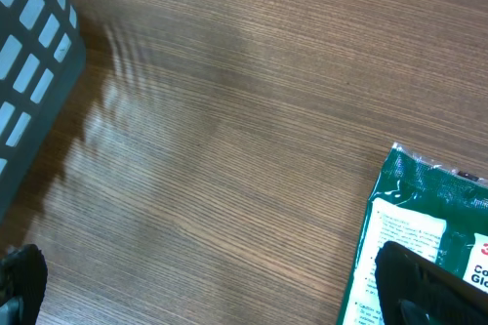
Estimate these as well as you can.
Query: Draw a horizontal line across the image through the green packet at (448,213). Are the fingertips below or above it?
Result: The fingertips appear below the green packet at (448,213) in the image.
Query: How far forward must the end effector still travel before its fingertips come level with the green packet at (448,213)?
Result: It's 11.9 centimetres.
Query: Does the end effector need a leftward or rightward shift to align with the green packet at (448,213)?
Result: Looks like right.
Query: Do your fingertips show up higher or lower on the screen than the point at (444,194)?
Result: The fingertips are lower in the image.
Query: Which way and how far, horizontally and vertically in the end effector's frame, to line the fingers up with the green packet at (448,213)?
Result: Move 17.6 centimetres to the right and 7.3 centimetres down.
